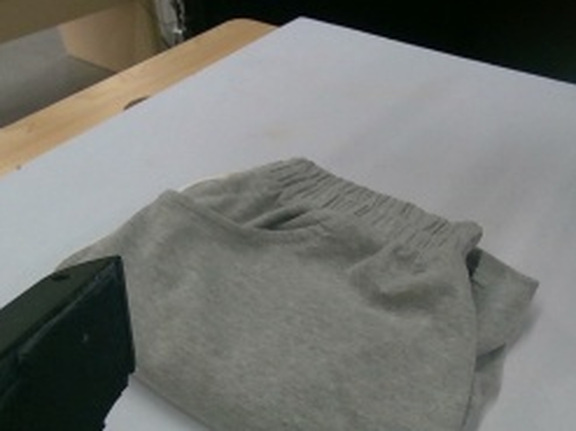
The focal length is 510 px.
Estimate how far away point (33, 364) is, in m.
0.063
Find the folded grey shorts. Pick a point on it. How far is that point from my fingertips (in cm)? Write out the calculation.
Where the fingertips would meet: at (371, 274), depth ≈ 11.2 cm
Folded grey shorts: at (322, 324), depth ≈ 25.8 cm
Forward = object depth - fingertip depth = 25.8 - 11.2 = 14.6 cm
Right of the fingertips ≈ -1.2 cm
Down from the fingertips ≈ 2.8 cm
Total distance = √(forward² + right² + down²) = √(14.6² + (-1.2)² + 2.8²) = 14.9 cm
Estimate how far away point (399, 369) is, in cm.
24.1
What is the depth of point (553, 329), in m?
0.292
